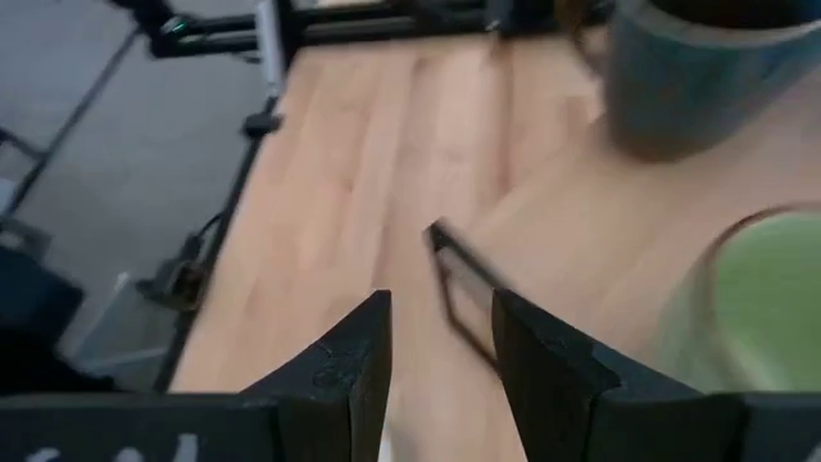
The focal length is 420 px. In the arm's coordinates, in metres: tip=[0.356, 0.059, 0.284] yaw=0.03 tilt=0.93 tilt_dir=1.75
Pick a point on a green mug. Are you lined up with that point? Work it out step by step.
Green mug: at (770, 295)
Spot straight below the gripper: (486, 433)
Gap right in the picture ≈ 0.128 m
Gap up in the picture ≈ 0.028 m
Picture right, in the arm's axes = (cos(yaw), sin(yaw)) = (cos(0.03), sin(0.03)) = (1.000, 0.030)
Picture up, in the arm's axes = (-sin(yaw), cos(yaw)) = (-0.030, 1.000)
Move = gap right × picture right + gap up × picture up = 0.128 × (1.000, 0.030) + 0.028 × (-0.030, 1.000) = (0.127, 0.032) m
New position = tip + move = (0.356, 0.059) + (0.127, 0.032) = (0.483, 0.091) m
Length of the move = √(0.127² + 0.032²) = 0.131 m
Lined up (within 0.02 m)? 0.131 ≥ 0.02, so no
